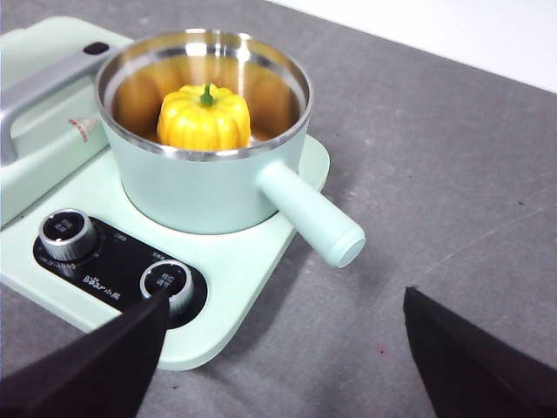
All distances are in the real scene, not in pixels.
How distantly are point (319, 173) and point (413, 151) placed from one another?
181mm

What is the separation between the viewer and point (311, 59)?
608mm

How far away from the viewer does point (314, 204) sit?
255 mm

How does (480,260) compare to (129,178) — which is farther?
(480,260)

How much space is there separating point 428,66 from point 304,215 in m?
0.49

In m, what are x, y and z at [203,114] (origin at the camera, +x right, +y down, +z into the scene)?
(-0.068, -0.077, 0.324)

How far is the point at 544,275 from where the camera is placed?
0.39 meters

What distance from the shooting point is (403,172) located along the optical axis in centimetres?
46.5

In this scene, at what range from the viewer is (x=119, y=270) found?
10.95 inches

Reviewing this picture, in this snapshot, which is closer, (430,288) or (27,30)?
(430,288)

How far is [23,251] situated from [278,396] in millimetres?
211

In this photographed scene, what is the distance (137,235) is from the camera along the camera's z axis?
0.988ft

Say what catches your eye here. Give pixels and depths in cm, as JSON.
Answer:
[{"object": "pumpkin", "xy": [204, 117], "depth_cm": 32.2}]

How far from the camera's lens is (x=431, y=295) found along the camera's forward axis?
36.0cm

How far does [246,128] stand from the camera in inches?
13.54

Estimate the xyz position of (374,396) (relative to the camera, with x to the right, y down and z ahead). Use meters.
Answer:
(0.067, 0.143, 0.298)

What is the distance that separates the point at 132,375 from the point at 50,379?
0.03m
